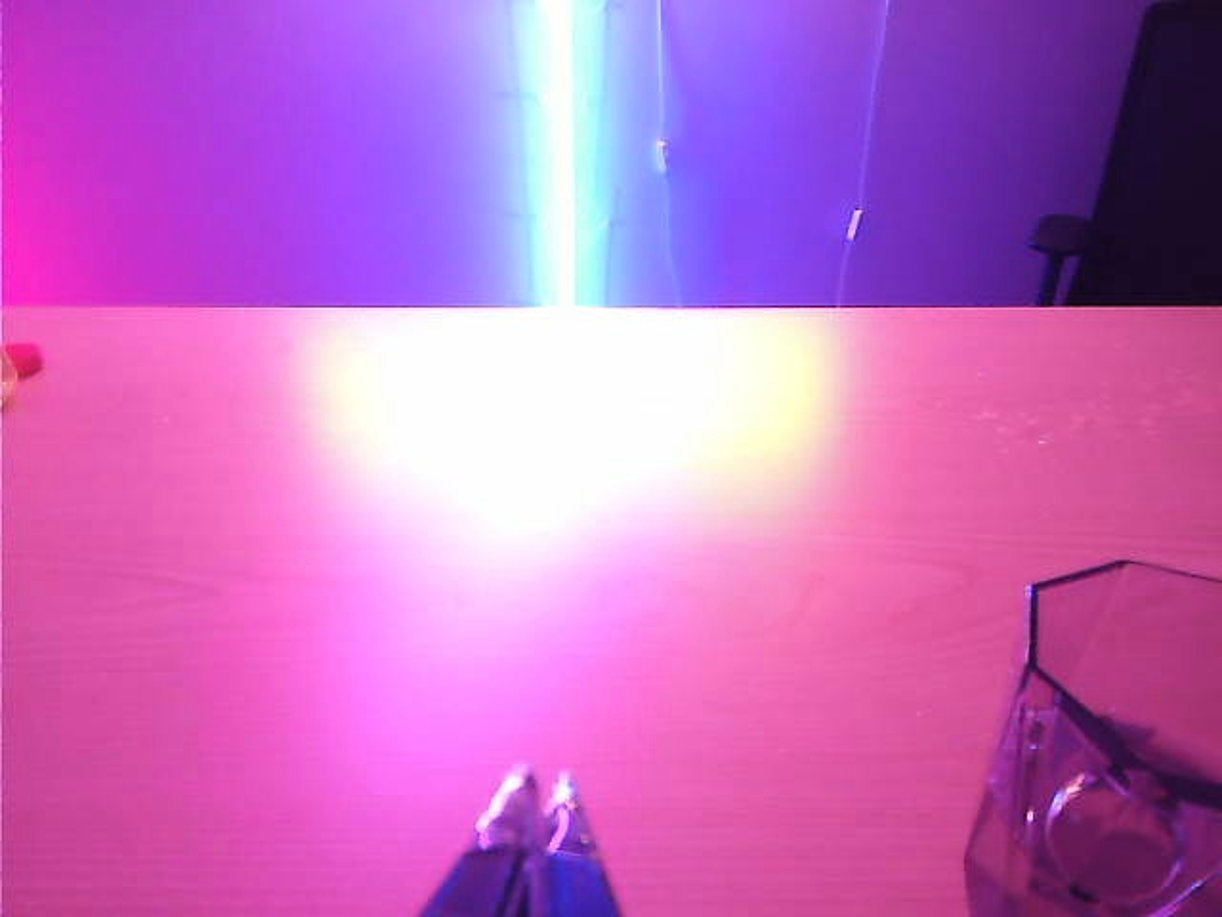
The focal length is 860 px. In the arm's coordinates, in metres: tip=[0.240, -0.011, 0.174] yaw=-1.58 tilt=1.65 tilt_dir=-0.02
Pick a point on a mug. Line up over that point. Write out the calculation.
Mug: at (1110, 763)
Where the gripper would land: below the picture
Offset right in the picture ≈ 0.103 m
Offset up in the picture ≈ 0.060 m
Picture right, in the arm's axes = (cos(yaw), sin(yaw)) = (cos(-1.58), sin(-1.58)) = (-0.009, -1.000)
Picture up, in the arm's axes = (-sin(yaw), cos(yaw)) = (1.000, -0.009)
Move = offset right × picture right + offset up × picture up = 0.103 × (-0.009, -1.000) + 0.060 × (1.000, -0.009) = (0.059, -0.104) m
New position = tip + move = (0.240, -0.011) + (0.059, -0.104) = (0.299, -0.115) m
Distance to move = √(0.059² + (-0.104)²) = 0.120 m
Lined up before moving (within 0.02 m)? 0.120 ≥ 0.02, so no
